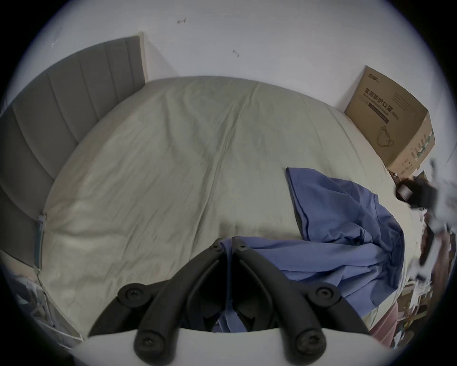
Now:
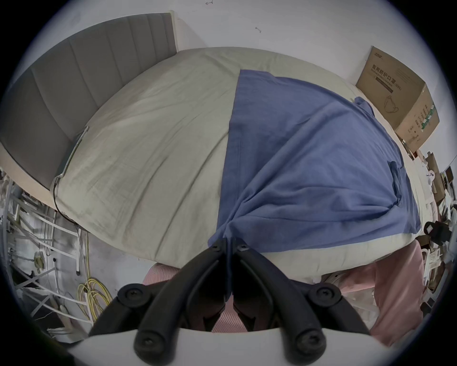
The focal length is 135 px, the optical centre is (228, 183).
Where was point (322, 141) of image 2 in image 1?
hidden
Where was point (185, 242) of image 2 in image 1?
out of view
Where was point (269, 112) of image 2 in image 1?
hidden
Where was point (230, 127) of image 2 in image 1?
hidden
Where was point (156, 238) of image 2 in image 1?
out of view
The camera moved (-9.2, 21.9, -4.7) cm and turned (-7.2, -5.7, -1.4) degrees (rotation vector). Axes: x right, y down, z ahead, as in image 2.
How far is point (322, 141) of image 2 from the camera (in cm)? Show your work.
Match in image 1: hidden, so can't triangulate
Estimated depth ~ 20.0 cm
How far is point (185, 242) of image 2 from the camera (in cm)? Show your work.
Match in image 1: out of view, so can't triangulate
Estimated depth ~ 12.9 cm
